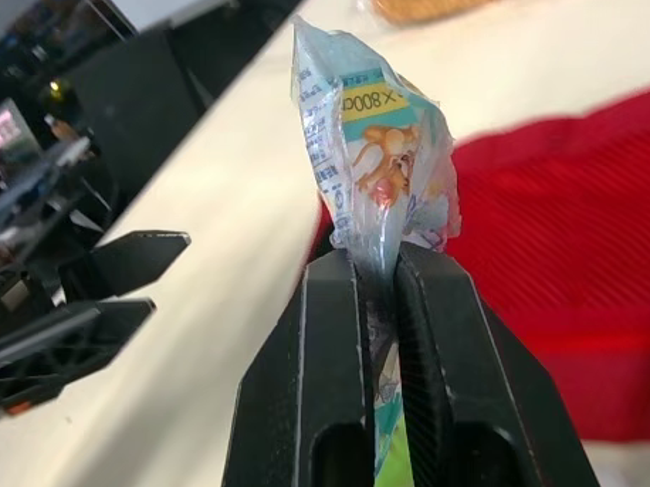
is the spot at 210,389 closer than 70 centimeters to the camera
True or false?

True.

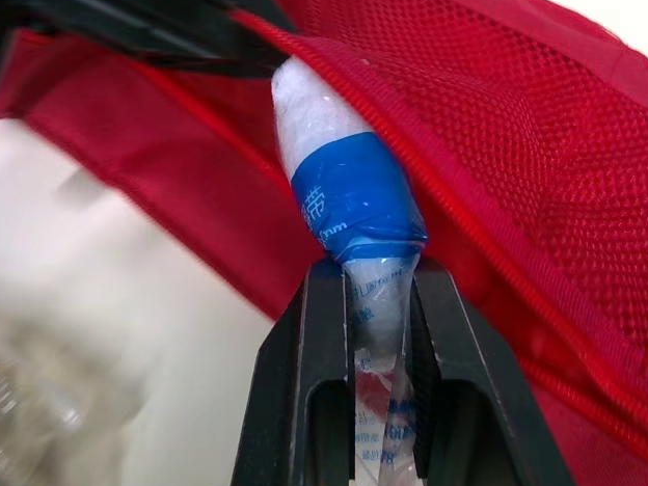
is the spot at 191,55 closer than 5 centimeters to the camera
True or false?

False.

